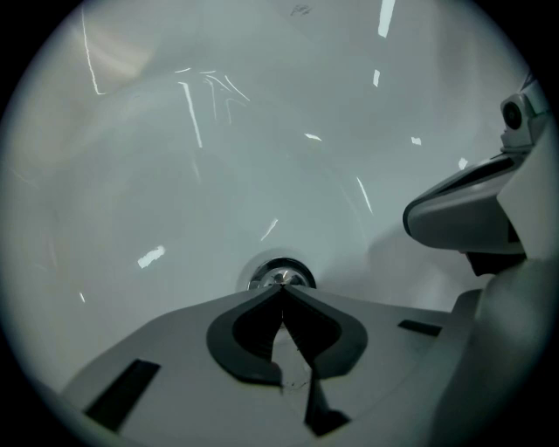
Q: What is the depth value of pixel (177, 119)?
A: I'd say 14.5 cm.
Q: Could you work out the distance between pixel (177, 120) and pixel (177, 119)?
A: They're about 0.4 cm apart.
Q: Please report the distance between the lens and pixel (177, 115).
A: That's 14.4 cm.
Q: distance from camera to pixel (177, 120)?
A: I'd estimate 14.5 cm.
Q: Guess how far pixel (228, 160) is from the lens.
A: 15.9 cm, roughly.
